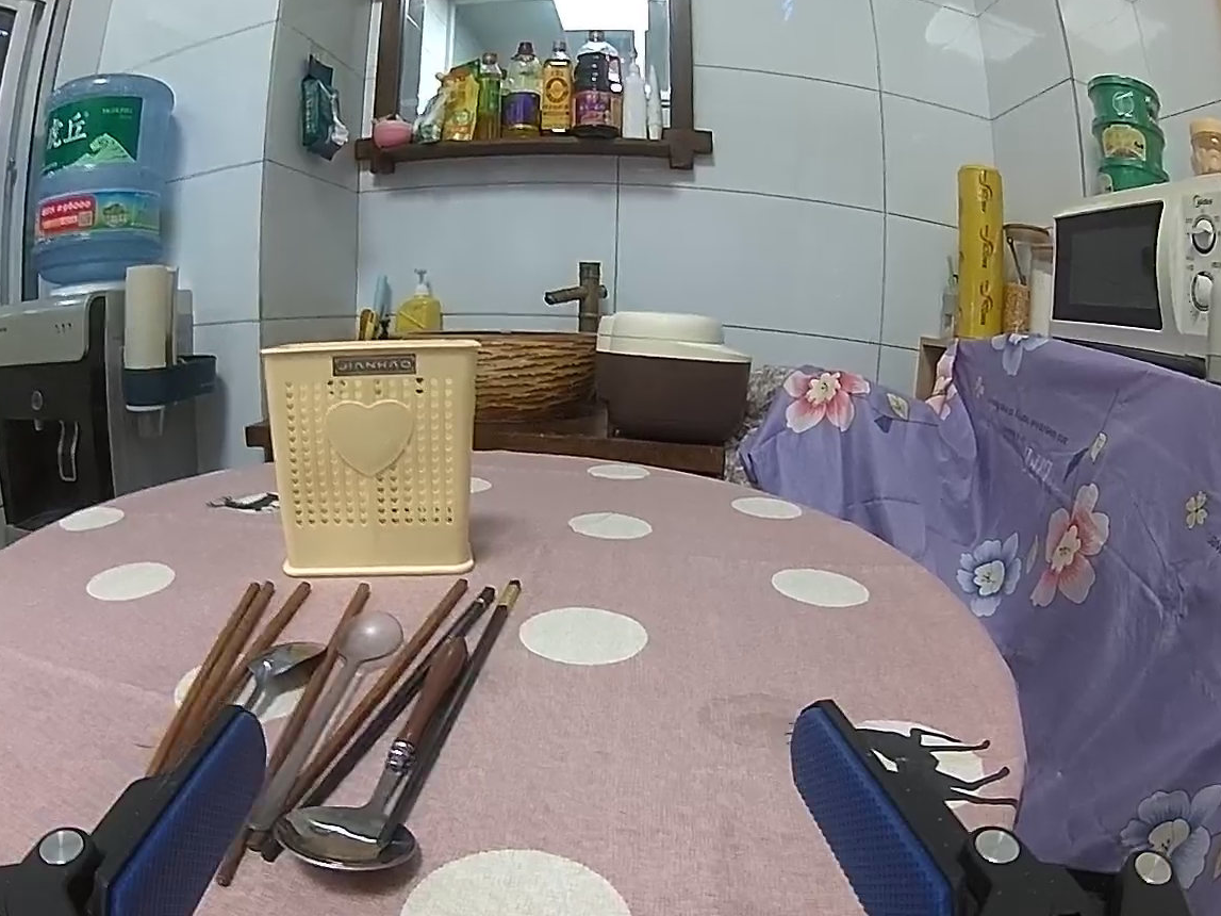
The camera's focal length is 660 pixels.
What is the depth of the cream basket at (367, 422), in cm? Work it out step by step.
Actual span ~ 13.1 cm
Edges: (275, 459), (470, 455)
Apparent span = sqrt((470 - 275)**2 + (459 - 455)**2) = 195 px
Distance from the camera = focal length * actual span / apparent span = 660 * 13.1 / 195 = 44.3 cm
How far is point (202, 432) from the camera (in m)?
1.154
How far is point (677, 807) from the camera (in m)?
0.228
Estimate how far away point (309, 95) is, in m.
1.030
